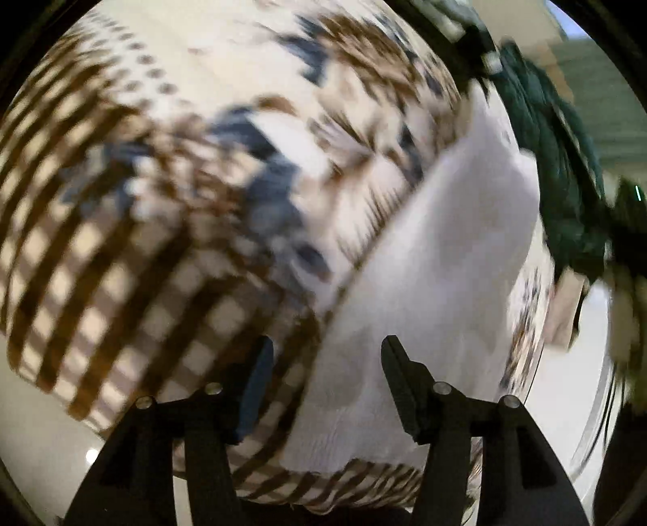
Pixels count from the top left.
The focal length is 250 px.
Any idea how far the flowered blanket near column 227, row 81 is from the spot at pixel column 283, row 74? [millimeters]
About 42 mm.
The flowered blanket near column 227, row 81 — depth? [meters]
About 0.114 m.
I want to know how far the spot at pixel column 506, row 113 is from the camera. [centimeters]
About 39.6 cm.
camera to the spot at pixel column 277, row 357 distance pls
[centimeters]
About 13.9 cm.
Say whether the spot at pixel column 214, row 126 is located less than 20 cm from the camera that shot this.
Yep.
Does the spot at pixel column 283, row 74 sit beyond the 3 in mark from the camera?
Yep.
